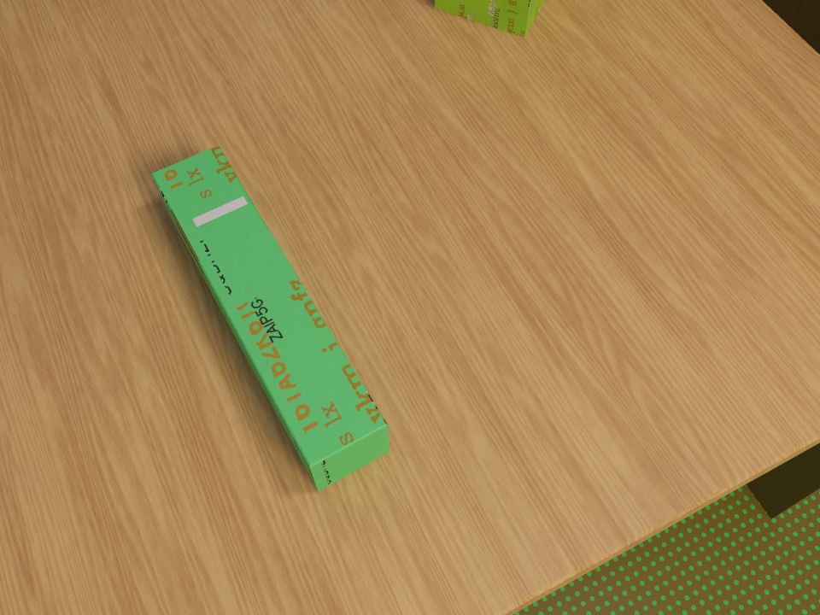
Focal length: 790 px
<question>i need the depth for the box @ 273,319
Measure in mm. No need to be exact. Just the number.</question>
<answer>396</answer>
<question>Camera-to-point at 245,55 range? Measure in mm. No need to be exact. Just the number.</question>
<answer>542</answer>
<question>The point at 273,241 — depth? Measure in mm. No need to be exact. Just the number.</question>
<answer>419</answer>
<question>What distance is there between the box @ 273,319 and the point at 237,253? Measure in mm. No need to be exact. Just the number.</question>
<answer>46</answer>
